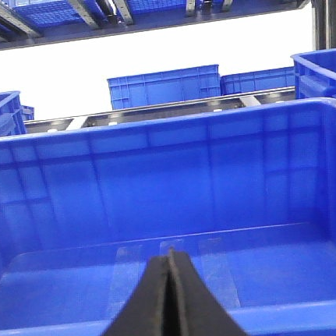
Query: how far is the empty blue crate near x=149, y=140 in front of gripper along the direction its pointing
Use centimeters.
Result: 33.9 centimeters
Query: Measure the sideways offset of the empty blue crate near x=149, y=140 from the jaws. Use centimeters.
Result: left by 2.0 centimeters
